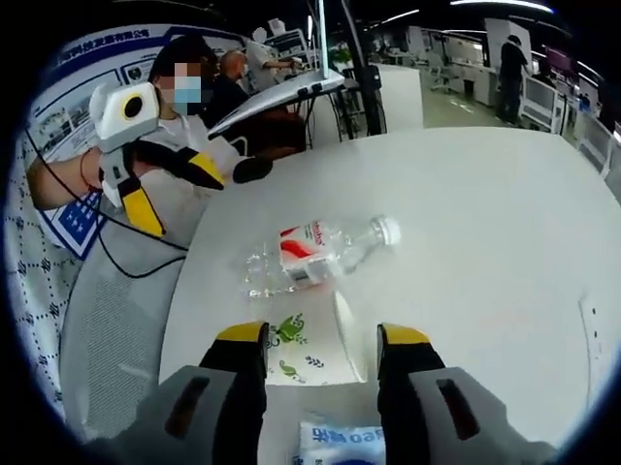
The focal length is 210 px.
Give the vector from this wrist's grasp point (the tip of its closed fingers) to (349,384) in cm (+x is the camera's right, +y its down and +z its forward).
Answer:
(1.4, 7.1, 1.3)

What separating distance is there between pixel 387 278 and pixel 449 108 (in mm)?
3269

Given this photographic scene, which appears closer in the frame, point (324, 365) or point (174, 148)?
point (324, 365)

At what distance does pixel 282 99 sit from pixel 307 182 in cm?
15.3

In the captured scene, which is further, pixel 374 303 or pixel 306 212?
pixel 306 212

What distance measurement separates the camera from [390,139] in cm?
37.0

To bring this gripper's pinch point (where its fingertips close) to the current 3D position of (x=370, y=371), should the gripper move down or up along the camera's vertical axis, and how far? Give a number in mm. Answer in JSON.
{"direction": "down", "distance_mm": 61}

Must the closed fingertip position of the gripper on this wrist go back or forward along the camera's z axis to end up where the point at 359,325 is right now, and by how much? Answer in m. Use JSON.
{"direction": "forward", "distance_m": 0.046}

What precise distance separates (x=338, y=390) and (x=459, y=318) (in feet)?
0.418

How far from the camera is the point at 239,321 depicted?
20.7 centimetres

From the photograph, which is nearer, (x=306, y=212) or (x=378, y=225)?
(x=378, y=225)

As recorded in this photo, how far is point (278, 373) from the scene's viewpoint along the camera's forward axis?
117 mm

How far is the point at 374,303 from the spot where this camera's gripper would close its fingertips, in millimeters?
70

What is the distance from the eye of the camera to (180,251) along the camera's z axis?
311 millimetres

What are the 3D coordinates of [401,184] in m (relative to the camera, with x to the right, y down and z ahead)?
(0.120, -0.076, 0.278)

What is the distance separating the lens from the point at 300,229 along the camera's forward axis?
0.194 m

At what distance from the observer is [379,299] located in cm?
18.4

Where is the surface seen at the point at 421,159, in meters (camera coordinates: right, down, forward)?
(0.176, -0.133, 0.306)

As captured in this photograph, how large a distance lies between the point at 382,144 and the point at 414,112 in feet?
5.072

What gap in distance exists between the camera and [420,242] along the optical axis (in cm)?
21.0

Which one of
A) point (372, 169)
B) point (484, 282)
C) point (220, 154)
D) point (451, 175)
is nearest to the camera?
point (484, 282)

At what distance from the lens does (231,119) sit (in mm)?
303

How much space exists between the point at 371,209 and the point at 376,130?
1.083ft

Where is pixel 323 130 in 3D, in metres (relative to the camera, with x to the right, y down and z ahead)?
(0.032, -0.855, 1.498)

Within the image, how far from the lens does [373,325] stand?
0.170 m

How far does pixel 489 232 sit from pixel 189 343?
1.316ft

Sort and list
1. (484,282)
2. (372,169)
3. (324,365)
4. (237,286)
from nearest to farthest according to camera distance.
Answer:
(324,365) < (484,282) < (237,286) < (372,169)
